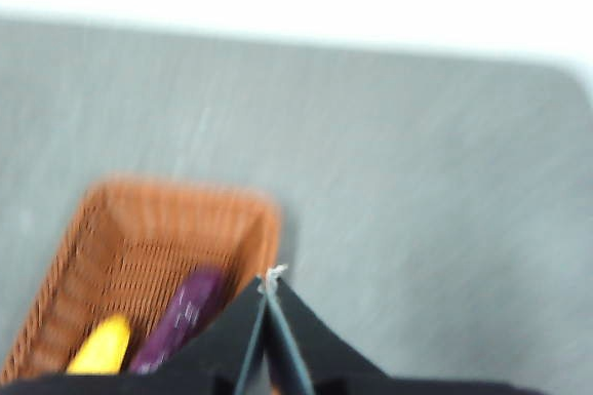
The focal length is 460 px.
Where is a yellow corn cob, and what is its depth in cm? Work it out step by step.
Position in the image: (102, 352)
Opposite edges: (86, 338), (121, 362)
Apparent span = sqrt((121 - 86)^2 + (362 - 338)^2) = 42 px
Physical span ≈ 3.6 cm
Distance from the camera = focal length * physical span / apparent span = 460 * 3.6 / 42 = 39.4 cm
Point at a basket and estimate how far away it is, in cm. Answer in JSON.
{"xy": [137, 236], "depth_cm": 48.9}
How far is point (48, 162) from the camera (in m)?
0.556
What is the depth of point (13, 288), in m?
0.461
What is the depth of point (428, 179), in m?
0.558
